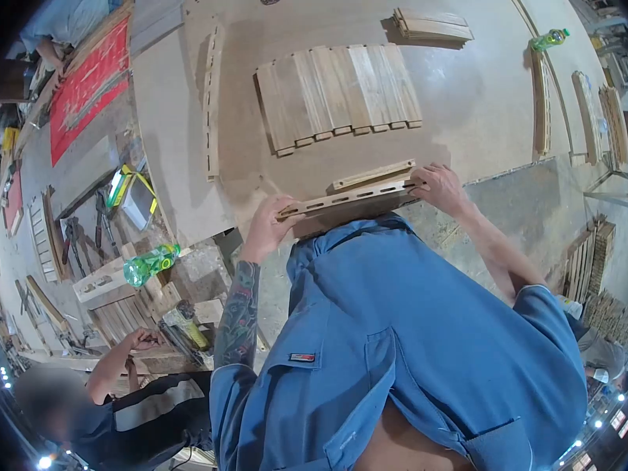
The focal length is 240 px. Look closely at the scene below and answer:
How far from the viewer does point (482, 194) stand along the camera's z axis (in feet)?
4.700

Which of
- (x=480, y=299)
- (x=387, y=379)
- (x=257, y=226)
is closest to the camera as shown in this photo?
(x=387, y=379)

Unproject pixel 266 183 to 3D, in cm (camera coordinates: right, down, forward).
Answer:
(-11.0, -12.0, 54.2)

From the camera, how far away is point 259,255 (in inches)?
16.91

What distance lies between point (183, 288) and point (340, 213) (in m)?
0.549

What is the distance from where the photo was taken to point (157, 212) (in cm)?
62.4

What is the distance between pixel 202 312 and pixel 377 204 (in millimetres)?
579

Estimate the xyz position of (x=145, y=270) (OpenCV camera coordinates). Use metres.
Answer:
(-0.356, 0.072, 0.413)

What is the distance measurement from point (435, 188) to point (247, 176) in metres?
0.409

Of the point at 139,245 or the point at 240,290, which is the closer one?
the point at 240,290

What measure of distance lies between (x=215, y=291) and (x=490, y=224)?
2.410 feet

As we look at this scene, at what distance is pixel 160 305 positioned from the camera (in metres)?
0.660

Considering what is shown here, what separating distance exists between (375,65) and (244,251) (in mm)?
526

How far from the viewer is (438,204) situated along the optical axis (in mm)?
419

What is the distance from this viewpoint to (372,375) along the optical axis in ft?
0.580

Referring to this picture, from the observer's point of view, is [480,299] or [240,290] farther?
[240,290]

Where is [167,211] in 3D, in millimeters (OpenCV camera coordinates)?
(-414, -69, 586)

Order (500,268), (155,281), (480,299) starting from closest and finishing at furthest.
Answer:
(480,299) < (500,268) < (155,281)

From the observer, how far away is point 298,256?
1.969ft

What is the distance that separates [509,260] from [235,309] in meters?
0.487

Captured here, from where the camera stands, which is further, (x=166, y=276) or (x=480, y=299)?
(x=166, y=276)

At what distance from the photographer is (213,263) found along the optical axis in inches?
25.95

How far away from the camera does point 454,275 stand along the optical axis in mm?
302
